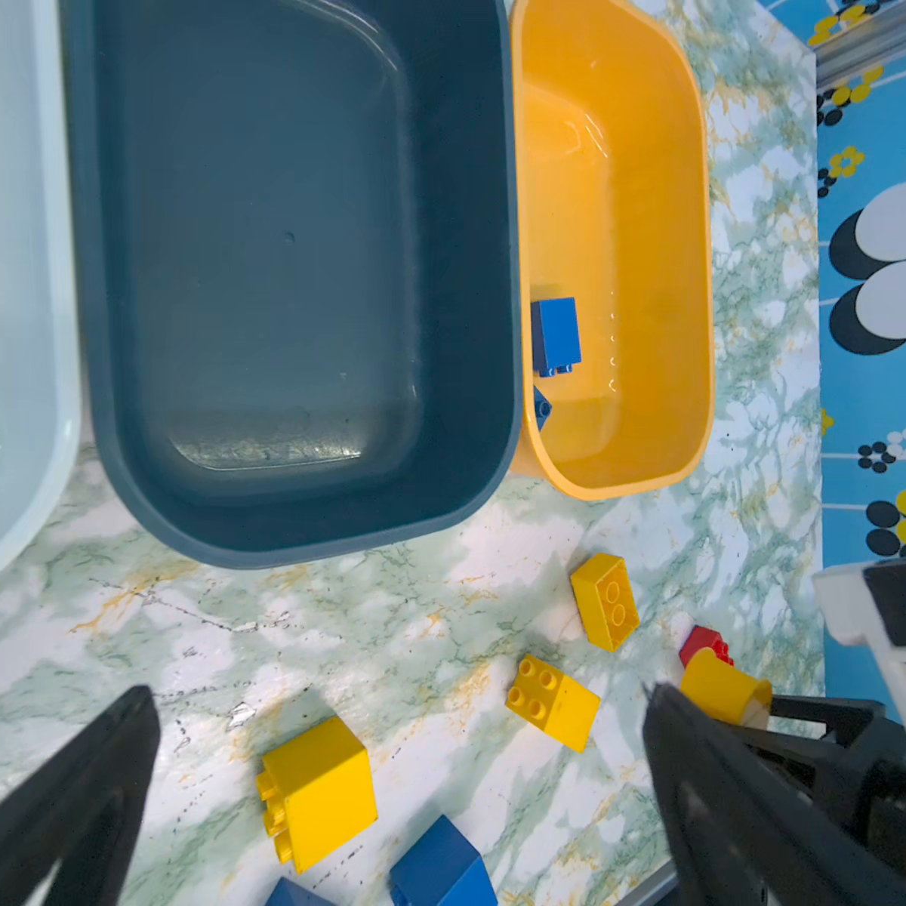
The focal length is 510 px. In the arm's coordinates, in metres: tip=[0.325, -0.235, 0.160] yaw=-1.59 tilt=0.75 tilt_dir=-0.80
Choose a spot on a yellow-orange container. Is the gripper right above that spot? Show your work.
Yellow-orange container: pixel (605, 89)
Going straight down, the gripper lands at: (204, 560)
Gap right in the picture ≈ 0.227 m
Gap up in the picture ≈ 0.252 m
Picture right, in the arm's axes = (cos(yaw), sin(yaw)) = (cos(-1.59), sin(-1.59)) = (-0.019, -1.000)
Picture up, in the arm's axes = (-sin(yaw), cos(yaw)) = (1.000, -0.019)
Move = gap right * picture right + gap up * picture up = 0.227 * (-0.019, -1.000) + 0.252 * (1.000, -0.019) = (0.248, -0.232) m
Target = tip + move = (0.325, -0.235) + (0.248, -0.232) = (0.573, -0.467) m
Length of the move = sqrt(0.248^2 + (-0.232)^2) = 0.340 m
Lined up (within 0.02 m)? 0.340 >= 0.02, so no
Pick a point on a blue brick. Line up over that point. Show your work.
Blue brick: pixel (556, 312)
Going straight down, the gripper lands at: (204, 560)
Gap right in the picture ≈ 0.193 m
Gap up in the picture ≈ 0.119 m
Picture right, in the arm's axes = (cos(yaw), sin(yaw)) = (cos(-1.59), sin(-1.59)) = (-0.019, -1.000)
Picture up, in the arm's axes = (-sin(yaw), cos(yaw)) = (1.000, -0.019)
Move = gap right * picture right + gap up * picture up = 0.193 * (-0.019, -1.000) + 0.119 * (1.000, -0.019) = (0.115, -0.195) m
Target = tip + move = (0.325, -0.235) + (0.115, -0.195) = (0.440, -0.430) m
Length of the move = sqrt(0.115^2 + (-0.195)^2) = 0.226 m
Already lined up (within 0.02 m)? 0.226 >= 0.02, so no
